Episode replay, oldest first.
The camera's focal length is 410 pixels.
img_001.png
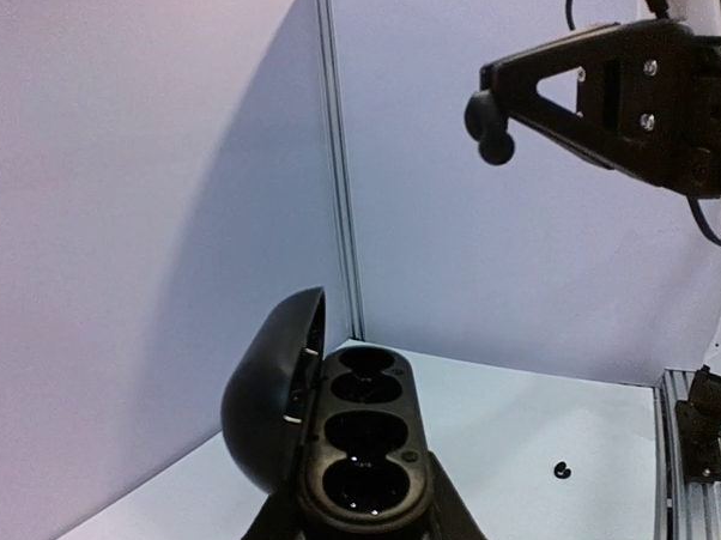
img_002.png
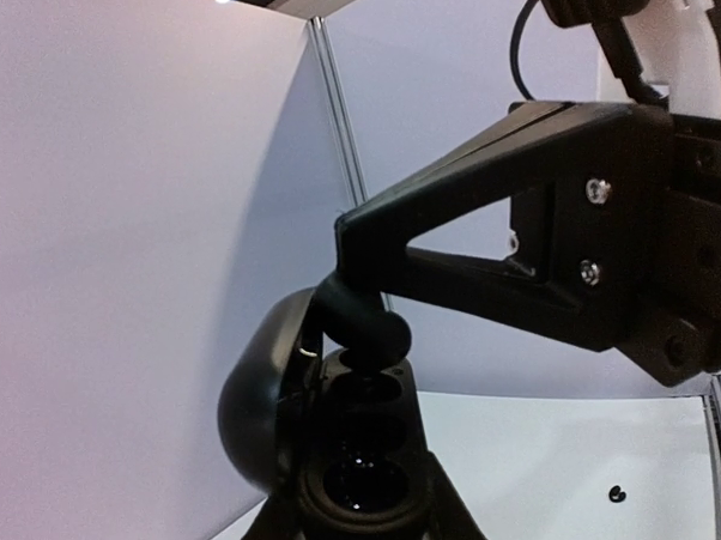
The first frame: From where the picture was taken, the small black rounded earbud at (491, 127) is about 12 centimeters away.
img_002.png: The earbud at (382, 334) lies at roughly 10 centimeters from the camera.
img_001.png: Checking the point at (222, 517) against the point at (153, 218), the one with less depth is the point at (222, 517).
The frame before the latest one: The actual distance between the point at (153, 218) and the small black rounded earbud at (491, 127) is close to 56 centimeters.
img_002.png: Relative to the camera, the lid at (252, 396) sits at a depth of 8 centimeters.
